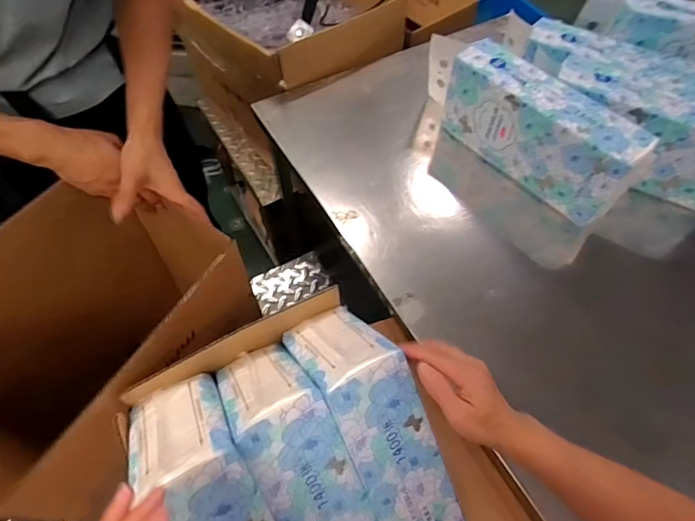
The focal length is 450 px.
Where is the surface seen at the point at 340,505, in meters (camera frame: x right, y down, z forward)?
(-0.006, 0.244, 0.461)

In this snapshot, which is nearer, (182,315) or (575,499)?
(575,499)

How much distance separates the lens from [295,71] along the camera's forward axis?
1.021 meters

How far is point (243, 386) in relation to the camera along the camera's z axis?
483 mm

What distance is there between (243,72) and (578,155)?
747 mm

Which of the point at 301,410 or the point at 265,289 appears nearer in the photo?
the point at 301,410

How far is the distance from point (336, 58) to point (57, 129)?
24.97 inches

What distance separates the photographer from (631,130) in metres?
0.643

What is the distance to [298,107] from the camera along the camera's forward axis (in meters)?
0.956

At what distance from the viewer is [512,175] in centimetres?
80.4

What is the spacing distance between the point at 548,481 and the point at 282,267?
77.9cm

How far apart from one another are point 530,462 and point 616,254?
0.694 m

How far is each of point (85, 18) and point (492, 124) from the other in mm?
652

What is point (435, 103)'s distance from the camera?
2.967 feet

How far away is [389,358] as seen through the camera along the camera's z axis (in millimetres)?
444

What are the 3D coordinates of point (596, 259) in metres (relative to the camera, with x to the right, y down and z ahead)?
(0.545, -0.003, 0.955)

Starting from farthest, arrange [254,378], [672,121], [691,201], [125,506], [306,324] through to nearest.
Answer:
[691,201]
[672,121]
[306,324]
[254,378]
[125,506]

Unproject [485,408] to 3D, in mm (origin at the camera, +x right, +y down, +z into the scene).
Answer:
(128, 136, 414)

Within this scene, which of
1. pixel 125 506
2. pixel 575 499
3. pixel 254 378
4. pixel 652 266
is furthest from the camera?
pixel 652 266

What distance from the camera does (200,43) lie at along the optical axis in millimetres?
1064

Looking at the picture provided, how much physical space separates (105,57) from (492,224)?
75.7 cm

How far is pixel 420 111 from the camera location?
3.068 feet
